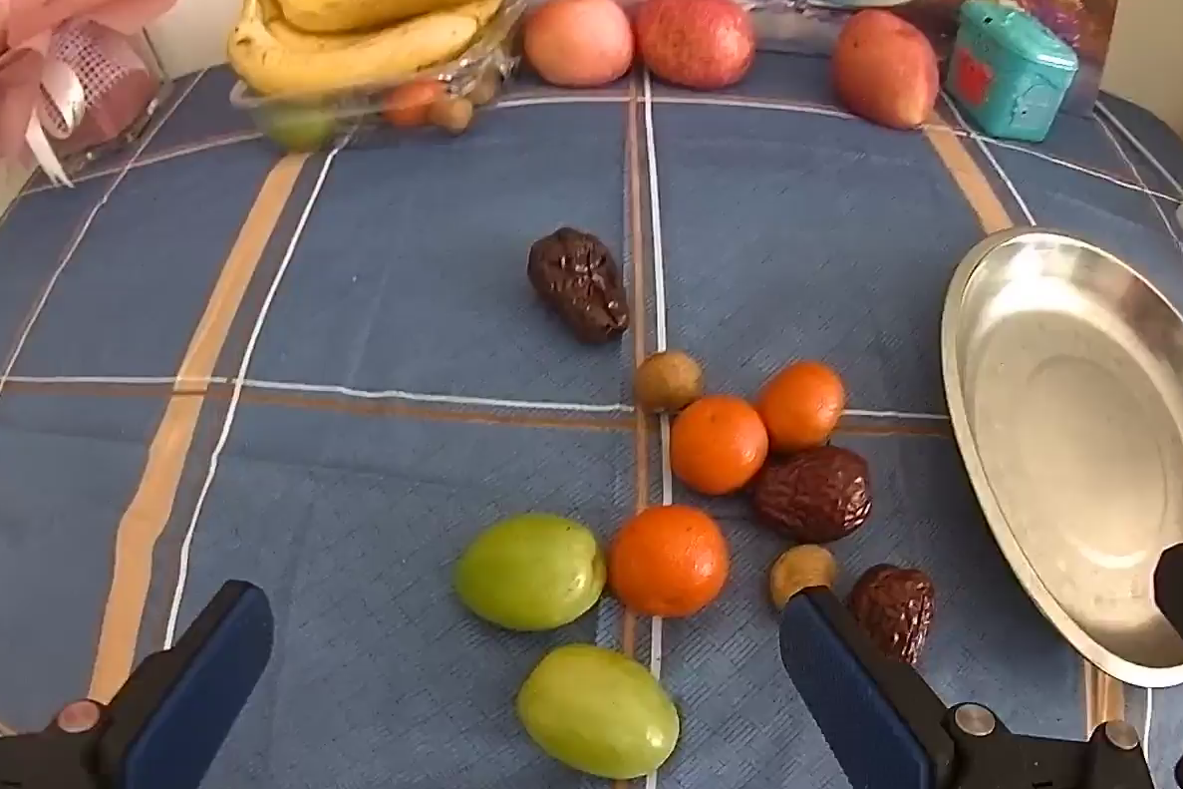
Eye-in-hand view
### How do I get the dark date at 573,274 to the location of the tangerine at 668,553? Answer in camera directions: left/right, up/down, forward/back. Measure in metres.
right: 0.024, down: 0.101 and back: 0.071

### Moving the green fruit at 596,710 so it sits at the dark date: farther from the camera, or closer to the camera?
farther

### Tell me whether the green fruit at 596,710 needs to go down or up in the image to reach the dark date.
up

